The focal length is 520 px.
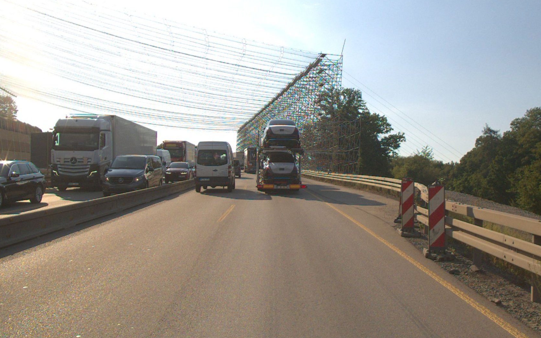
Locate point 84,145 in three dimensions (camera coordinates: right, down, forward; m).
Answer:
(-9.49, -1.16, 26.97)

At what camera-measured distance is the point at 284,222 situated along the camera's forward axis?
13.8m

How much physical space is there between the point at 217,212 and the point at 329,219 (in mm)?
3697

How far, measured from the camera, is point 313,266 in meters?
7.91

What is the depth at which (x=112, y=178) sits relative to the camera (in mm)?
23587

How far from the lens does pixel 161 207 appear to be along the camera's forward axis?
18222mm

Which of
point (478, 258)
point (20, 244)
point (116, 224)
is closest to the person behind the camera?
point (478, 258)

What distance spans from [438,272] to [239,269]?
2.93 meters

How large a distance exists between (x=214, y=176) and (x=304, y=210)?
10291mm

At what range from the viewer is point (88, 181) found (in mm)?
26977

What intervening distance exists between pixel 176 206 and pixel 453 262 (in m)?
12.1

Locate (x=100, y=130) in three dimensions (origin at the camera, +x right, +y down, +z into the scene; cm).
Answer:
(-885, -192, 2739)

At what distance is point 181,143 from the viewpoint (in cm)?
6001

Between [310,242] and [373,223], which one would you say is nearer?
[310,242]

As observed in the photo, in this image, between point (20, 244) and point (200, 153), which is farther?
point (200, 153)

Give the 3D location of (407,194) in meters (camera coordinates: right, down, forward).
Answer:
(3.14, 0.57, 11.82)

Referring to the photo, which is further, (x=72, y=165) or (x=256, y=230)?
(x=72, y=165)

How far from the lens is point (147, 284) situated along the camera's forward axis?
6643 millimetres

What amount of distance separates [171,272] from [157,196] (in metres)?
15.2

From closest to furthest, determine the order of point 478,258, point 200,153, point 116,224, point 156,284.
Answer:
point 156,284, point 478,258, point 116,224, point 200,153

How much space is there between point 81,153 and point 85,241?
1781 centimetres

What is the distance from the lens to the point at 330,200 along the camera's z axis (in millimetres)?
22427

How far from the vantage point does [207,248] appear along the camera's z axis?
9448mm
